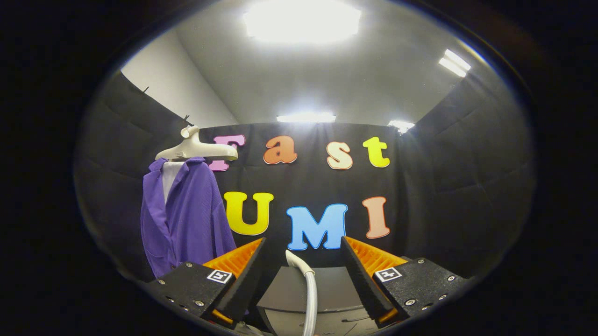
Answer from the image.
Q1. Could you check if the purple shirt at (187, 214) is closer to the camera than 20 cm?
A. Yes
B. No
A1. B

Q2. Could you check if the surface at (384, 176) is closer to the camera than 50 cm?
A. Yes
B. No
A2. B

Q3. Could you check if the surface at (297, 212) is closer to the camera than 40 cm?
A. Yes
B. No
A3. B

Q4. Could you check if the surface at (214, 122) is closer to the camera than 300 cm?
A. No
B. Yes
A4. B

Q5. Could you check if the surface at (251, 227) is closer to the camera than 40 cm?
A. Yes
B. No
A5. B

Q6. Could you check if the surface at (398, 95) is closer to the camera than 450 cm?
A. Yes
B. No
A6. A

